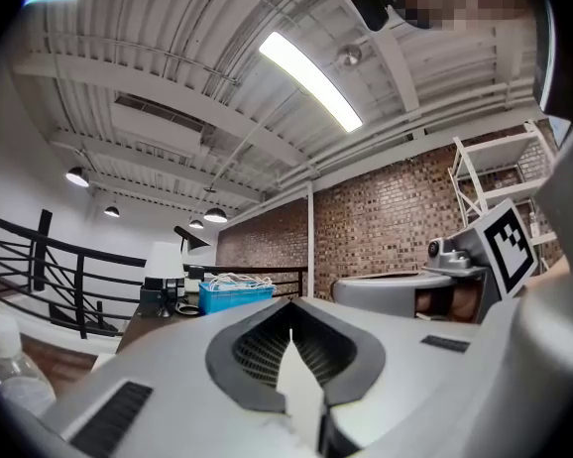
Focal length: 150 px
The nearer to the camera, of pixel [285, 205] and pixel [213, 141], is pixel [213, 141].
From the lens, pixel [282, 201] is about 3.24 meters away.
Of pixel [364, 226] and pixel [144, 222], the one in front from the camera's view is pixel [364, 226].
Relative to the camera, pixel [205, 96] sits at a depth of 1.28 meters.
